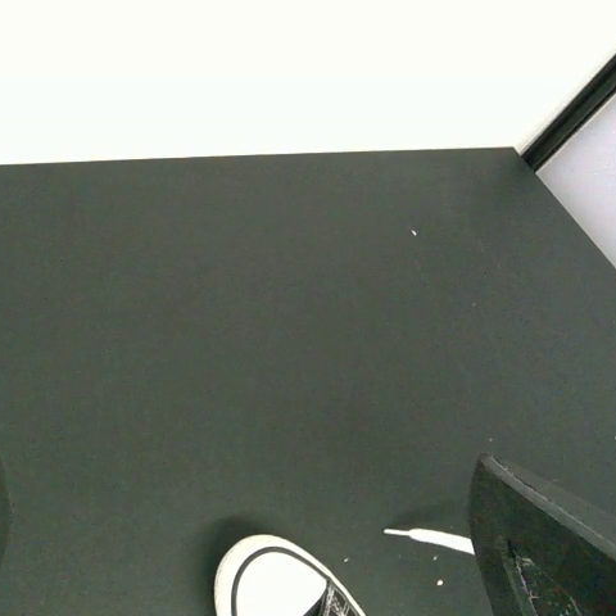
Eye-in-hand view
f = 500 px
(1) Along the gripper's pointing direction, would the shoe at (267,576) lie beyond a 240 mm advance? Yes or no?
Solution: no
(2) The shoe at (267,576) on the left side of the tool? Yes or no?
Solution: no
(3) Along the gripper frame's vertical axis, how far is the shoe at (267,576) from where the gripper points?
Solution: down: 221 mm
